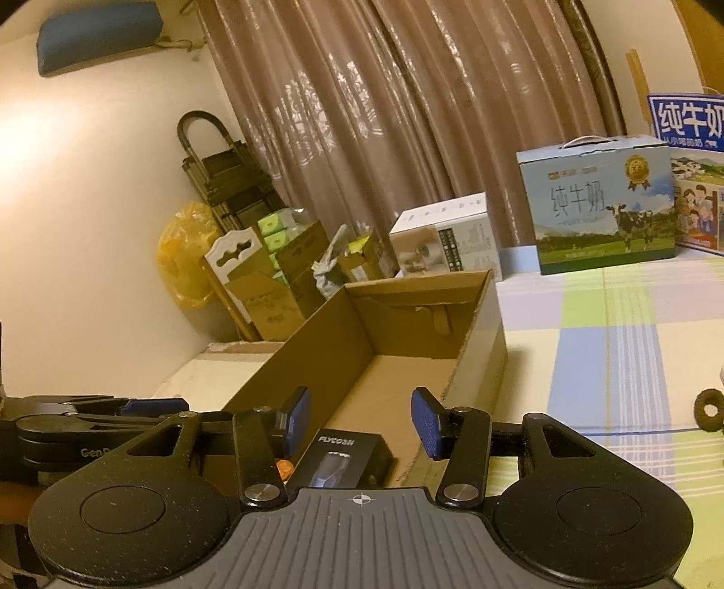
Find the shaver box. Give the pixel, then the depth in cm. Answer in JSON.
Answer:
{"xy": [343, 459], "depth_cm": 31.5}

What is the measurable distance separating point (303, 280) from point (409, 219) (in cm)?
70.8

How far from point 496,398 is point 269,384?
25.7 centimetres

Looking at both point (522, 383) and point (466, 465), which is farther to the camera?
point (522, 383)

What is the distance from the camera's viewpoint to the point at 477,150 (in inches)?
51.64

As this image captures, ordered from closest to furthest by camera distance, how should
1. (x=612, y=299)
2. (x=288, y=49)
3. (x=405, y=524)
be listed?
(x=405, y=524) → (x=612, y=299) → (x=288, y=49)

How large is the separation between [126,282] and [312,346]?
1.36 meters

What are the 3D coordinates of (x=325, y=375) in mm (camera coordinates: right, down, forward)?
(-47, 81, 438)

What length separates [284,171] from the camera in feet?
6.01

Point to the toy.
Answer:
(284, 468)

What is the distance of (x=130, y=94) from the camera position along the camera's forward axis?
3.906 ft

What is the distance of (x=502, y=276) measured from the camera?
581mm

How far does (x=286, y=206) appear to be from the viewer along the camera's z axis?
1963 mm

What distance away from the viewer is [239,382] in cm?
120.4

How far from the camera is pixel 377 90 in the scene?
1.32 meters

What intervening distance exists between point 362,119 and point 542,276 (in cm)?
127.9

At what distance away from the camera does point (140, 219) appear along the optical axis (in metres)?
1.34

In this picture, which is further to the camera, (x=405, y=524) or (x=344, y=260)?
(x=344, y=260)

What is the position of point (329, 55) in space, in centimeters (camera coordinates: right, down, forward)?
(-15.4, -124.3, 127.7)
